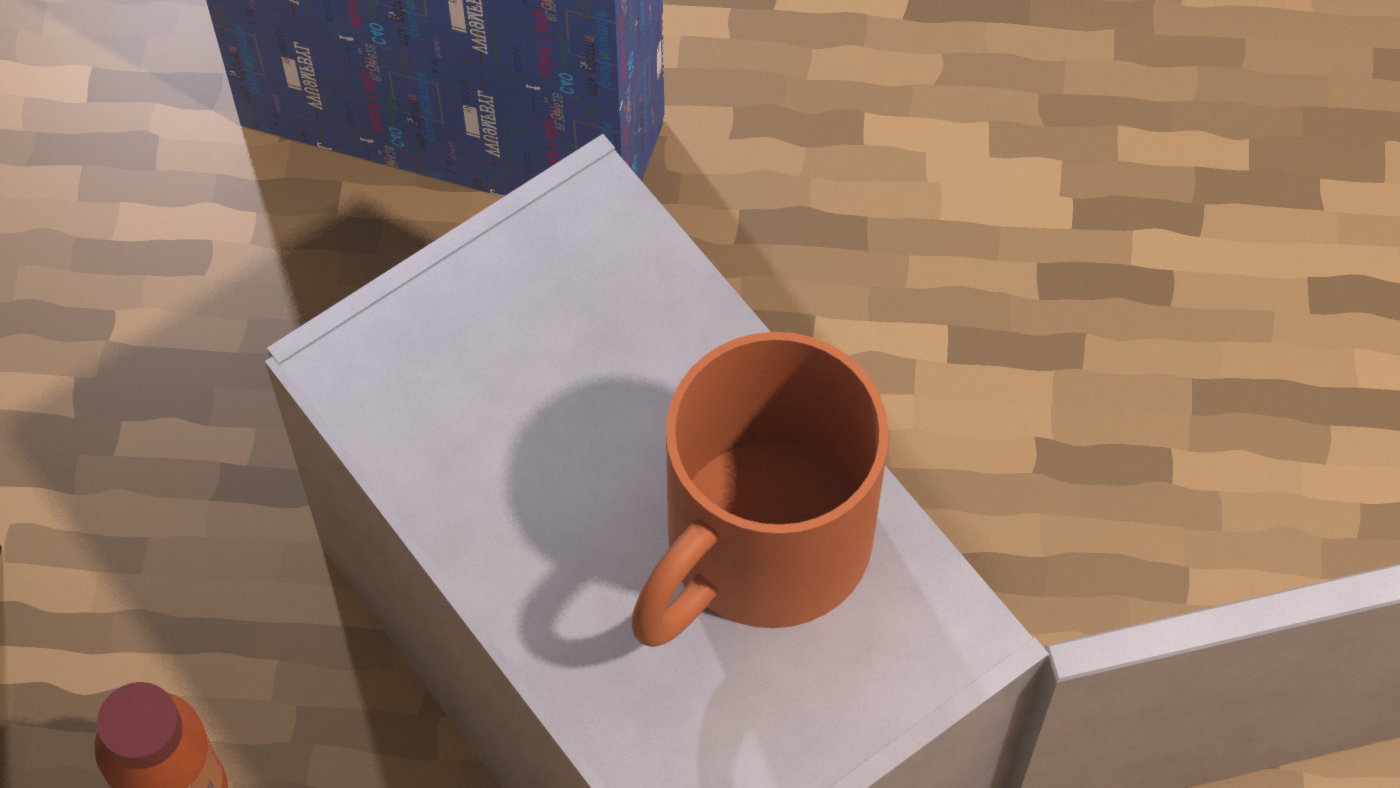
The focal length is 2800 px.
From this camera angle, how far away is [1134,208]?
1.249 m

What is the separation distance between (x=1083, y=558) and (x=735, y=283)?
0.196 m

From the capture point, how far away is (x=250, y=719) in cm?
114.3

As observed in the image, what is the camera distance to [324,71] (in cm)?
119.8

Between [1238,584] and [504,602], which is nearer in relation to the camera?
[504,602]

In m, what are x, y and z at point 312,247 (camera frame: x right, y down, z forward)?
(-0.172, -0.065, 1.239)

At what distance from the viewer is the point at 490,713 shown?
3.422 ft

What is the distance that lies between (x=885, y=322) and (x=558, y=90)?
182 mm

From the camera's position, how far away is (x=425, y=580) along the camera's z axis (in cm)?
99.4

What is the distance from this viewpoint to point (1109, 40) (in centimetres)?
128.8

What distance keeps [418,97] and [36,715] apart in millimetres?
303

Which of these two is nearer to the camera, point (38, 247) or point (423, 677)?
point (423, 677)

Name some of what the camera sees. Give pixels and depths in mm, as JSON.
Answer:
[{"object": "mug", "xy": [766, 465], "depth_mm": 996}]

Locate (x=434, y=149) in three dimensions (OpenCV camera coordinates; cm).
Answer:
(-11.7, -10.7, 123.0)

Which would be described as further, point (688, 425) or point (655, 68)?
point (655, 68)

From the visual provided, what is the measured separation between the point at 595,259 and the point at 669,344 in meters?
0.045

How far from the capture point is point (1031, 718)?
3.356 ft

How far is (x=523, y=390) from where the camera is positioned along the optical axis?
101.3 centimetres
